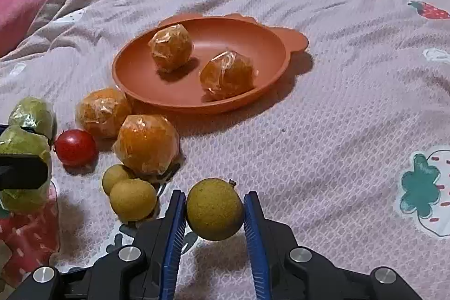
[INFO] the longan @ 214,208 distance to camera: 10.8cm
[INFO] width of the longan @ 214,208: 2.3cm
